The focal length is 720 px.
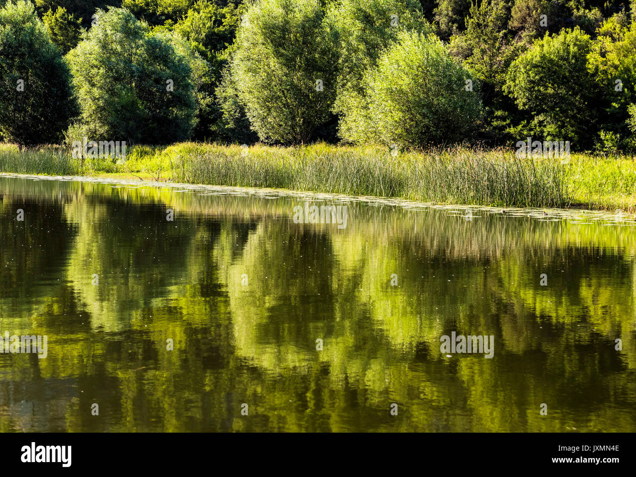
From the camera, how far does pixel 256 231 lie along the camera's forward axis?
1635cm

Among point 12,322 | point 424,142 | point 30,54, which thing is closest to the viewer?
point 12,322

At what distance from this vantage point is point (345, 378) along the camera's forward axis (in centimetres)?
591

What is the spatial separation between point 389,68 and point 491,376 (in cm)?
3792

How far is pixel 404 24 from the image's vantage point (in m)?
54.0

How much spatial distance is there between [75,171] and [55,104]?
12.3 metres

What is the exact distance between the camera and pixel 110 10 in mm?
54482

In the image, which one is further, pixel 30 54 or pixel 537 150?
pixel 30 54

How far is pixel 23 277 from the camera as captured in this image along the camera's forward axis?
10.1 meters

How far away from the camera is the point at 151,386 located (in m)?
5.56

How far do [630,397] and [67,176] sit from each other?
131 ft

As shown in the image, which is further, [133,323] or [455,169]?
[455,169]

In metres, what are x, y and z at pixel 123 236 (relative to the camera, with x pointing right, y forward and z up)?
(-4.07, 15.02, 0.05)

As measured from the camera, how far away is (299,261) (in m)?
12.0

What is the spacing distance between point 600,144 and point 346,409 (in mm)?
55089

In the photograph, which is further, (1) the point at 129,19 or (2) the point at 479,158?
(1) the point at 129,19

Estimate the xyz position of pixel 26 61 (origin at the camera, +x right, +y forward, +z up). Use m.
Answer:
(-21.24, 52.34, 12.94)

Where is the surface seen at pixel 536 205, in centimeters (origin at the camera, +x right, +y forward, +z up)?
(698, 2293, 107)

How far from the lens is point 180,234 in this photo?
15.5 metres

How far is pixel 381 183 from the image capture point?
26478mm

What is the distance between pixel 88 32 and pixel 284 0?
16426mm

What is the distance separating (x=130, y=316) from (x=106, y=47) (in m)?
50.6

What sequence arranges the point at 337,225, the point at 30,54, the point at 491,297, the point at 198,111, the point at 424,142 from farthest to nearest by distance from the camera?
1. the point at 198,111
2. the point at 30,54
3. the point at 424,142
4. the point at 337,225
5. the point at 491,297
